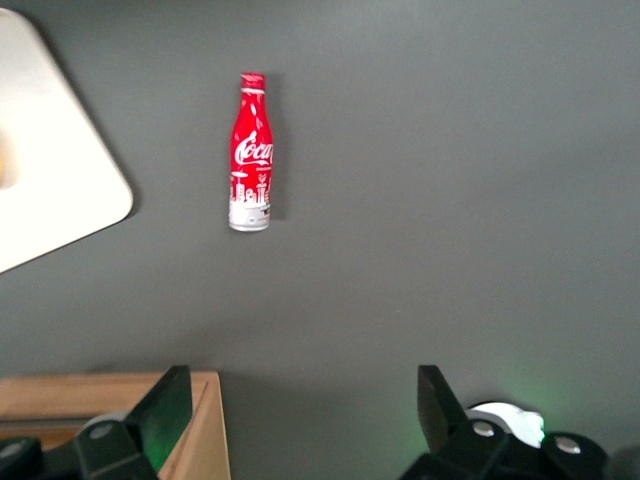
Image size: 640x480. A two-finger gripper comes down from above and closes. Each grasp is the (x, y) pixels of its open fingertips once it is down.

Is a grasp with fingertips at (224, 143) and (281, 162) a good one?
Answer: Yes

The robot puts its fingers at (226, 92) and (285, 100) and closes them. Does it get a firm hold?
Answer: No

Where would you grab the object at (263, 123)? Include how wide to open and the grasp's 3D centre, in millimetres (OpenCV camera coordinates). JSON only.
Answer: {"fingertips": [[224, 151], [281, 156]], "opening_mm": 70, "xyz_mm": [-88, -107, 476]}

